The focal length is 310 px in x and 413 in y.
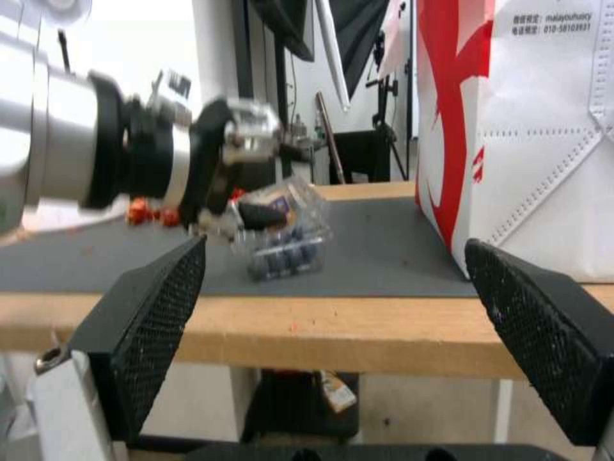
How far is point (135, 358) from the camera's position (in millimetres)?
73

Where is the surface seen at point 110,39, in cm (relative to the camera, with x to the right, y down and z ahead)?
(-57.6, -41.9, 89.0)

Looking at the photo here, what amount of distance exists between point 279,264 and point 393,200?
1.213 ft

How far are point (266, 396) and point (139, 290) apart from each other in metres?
1.313

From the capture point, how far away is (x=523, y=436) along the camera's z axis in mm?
1101

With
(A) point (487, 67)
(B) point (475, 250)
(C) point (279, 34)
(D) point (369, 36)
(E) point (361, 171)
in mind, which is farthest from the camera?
(E) point (361, 171)

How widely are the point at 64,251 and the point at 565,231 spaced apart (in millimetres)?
626

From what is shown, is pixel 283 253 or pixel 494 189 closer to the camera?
pixel 494 189

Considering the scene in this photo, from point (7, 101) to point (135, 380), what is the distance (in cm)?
14.8

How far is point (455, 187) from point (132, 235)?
1.642ft

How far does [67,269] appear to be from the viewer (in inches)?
15.54

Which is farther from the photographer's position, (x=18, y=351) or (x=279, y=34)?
(x=279, y=34)

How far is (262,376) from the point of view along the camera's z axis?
1.354 meters

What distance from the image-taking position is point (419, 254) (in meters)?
0.348

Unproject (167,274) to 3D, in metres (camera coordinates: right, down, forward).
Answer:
(-0.041, 0.009, 0.089)

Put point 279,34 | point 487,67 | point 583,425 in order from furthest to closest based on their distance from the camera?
point 279,34, point 487,67, point 583,425

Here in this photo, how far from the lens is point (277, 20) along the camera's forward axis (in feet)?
3.495

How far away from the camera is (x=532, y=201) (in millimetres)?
253

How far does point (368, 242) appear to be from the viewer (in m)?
0.400

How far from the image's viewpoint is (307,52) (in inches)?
59.59

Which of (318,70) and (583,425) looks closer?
(583,425)

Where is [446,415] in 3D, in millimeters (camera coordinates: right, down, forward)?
(552, 550, 1233)

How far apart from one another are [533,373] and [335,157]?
2.659 metres
